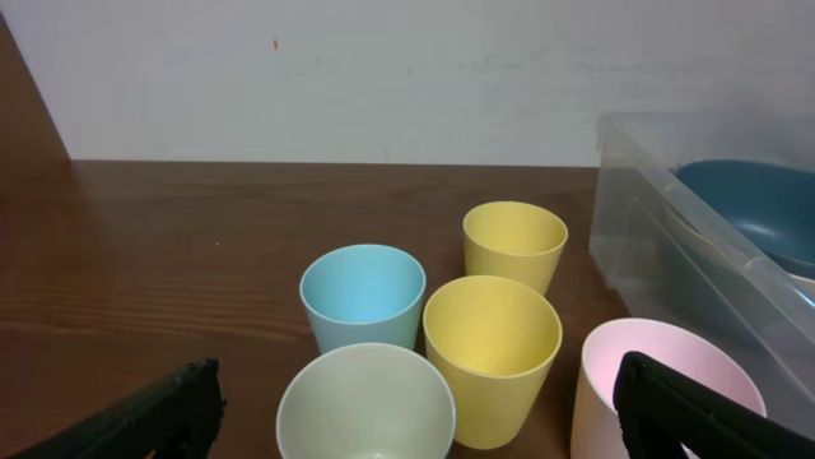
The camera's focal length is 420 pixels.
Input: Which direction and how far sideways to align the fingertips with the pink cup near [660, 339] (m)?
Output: right: 0.137 metres
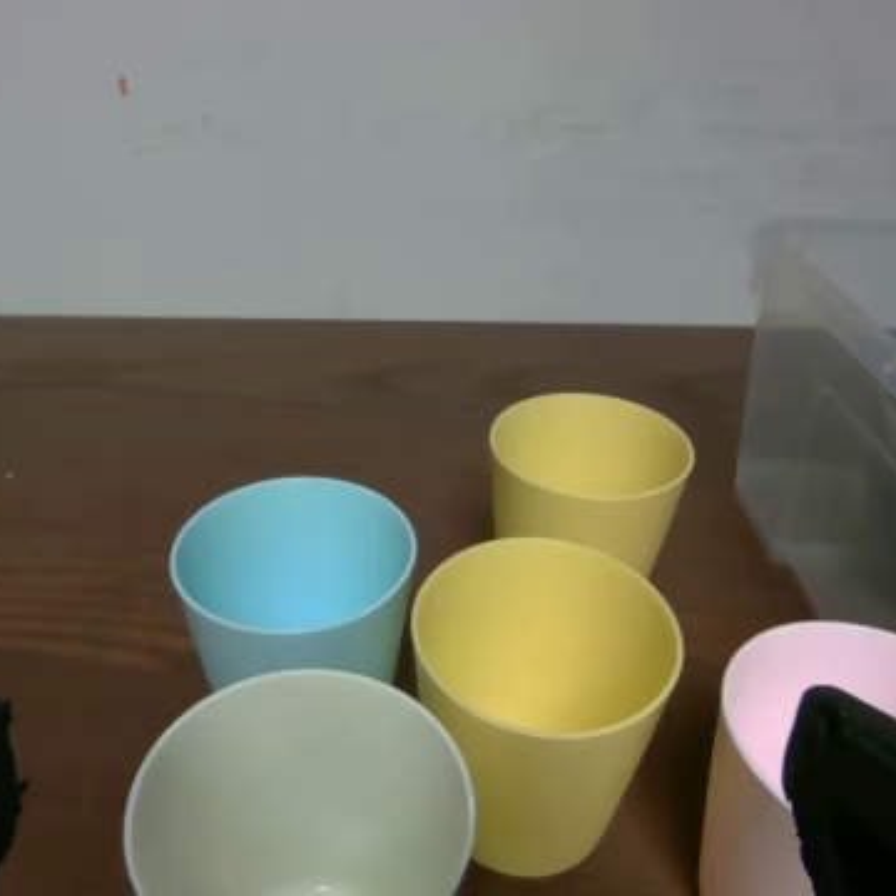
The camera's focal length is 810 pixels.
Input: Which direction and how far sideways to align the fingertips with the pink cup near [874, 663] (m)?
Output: right: 0.137 metres
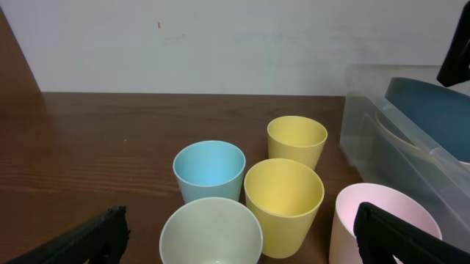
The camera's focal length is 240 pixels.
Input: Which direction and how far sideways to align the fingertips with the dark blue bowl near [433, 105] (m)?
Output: right: 0.310 metres
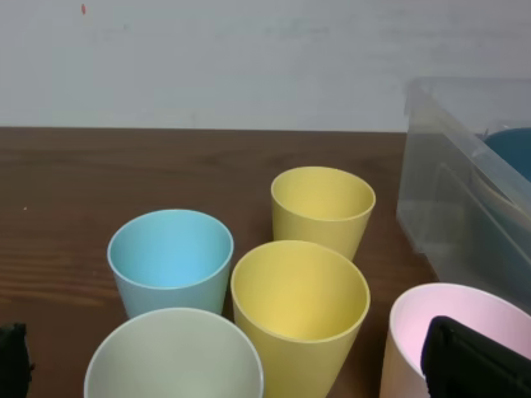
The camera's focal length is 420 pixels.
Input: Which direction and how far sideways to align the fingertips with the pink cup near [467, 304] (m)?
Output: right: 0.137 metres
